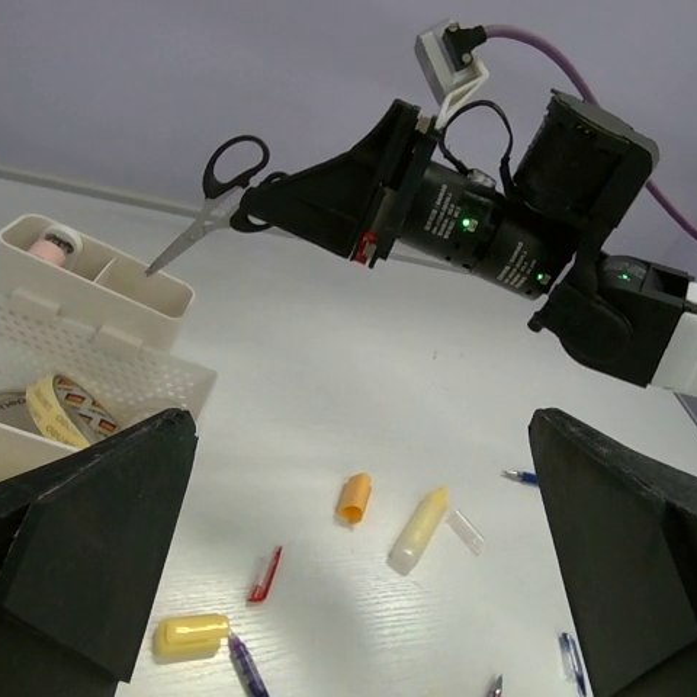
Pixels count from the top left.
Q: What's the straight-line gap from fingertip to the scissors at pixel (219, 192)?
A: Around 26.9 cm, I'd say.
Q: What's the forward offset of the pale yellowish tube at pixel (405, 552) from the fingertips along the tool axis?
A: Close to 9.8 cm.
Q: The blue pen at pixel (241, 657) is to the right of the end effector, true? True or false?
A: False.
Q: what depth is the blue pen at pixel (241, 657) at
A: Its depth is about 38.5 cm.
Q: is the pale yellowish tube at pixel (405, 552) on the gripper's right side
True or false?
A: True.
